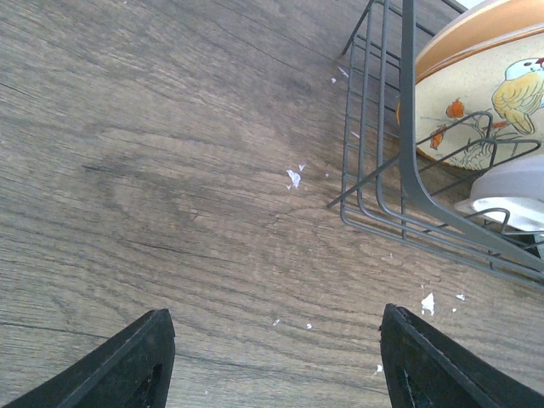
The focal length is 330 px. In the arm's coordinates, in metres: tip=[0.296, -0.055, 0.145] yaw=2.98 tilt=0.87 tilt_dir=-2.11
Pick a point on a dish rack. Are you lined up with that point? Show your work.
Dish rack: at (397, 195)
Where the gripper would land if lowered straight down: (194, 329)
Gap right in the image ≈ 0.182 m
Gap up in the image ≈ 0.118 m
Image right, in the arm's axes = (cos(yaw), sin(yaw)) = (cos(2.98), sin(2.98)) = (-0.987, 0.161)
Image up, in the arm's axes = (-sin(yaw), cos(yaw)) = (-0.161, -0.987)
Move = gap right * image right + gap up * image up = 0.182 * (-0.987, 0.161) + 0.118 * (-0.161, -0.987) = (-0.199, -0.087) m
Target = tip + move = (0.296, -0.055) + (-0.199, -0.087) = (0.097, -0.142) m
Length of the move = sqrt((-0.199)^2 + (-0.087)^2) = 0.217 m
Lined up (within 0.02 m)? 0.217 >= 0.02, so no
